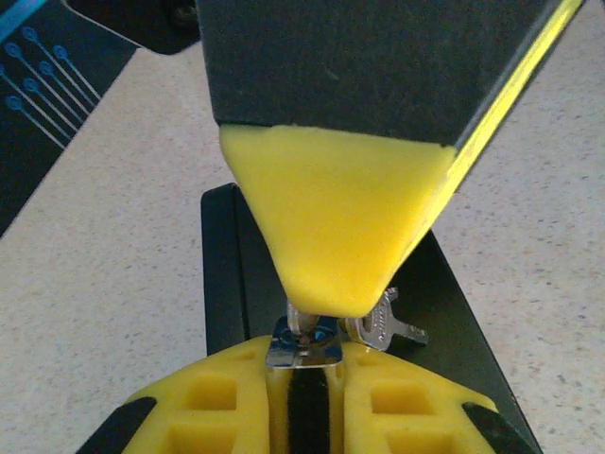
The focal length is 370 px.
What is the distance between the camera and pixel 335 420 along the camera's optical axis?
6.7cm

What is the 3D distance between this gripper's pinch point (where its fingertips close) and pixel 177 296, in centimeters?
28.7

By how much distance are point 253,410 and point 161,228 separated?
0.38 metres

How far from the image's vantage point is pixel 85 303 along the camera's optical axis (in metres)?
0.38

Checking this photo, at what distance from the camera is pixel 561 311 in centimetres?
26.2

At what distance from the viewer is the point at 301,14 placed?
0.156ft

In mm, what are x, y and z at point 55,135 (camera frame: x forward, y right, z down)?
(558, -379, -139)

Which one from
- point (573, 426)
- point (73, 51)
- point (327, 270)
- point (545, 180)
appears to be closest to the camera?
point (327, 270)

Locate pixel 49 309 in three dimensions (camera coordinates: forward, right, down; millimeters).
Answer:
(381, -265, 87)

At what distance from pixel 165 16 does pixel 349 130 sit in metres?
0.10

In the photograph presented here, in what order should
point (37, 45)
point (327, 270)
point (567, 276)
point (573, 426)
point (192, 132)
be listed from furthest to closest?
point (37, 45), point (192, 132), point (567, 276), point (573, 426), point (327, 270)

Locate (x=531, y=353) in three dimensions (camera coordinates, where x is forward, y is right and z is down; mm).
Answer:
(252, 159, 88)

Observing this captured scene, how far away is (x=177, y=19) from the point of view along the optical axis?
0.12 m

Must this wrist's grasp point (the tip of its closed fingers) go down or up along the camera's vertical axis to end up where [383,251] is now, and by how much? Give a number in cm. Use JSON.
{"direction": "up", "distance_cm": 3.1}

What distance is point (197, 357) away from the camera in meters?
0.31

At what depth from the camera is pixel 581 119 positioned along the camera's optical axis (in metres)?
0.35

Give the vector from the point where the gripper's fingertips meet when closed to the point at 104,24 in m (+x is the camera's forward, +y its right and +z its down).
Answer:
(0.017, -0.061, -0.095)

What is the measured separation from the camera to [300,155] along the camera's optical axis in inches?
1.99

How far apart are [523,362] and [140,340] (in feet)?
1.02

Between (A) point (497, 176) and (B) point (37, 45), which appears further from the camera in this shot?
(B) point (37, 45)

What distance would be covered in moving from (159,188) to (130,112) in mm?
195

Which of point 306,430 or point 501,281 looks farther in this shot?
point 501,281

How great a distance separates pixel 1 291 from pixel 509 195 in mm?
543

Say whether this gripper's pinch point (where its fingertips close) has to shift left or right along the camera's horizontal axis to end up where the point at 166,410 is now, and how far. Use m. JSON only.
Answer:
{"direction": "left", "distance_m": 0.024}

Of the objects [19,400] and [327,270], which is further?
[19,400]

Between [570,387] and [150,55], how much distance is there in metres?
0.73

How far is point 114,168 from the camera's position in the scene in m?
0.49
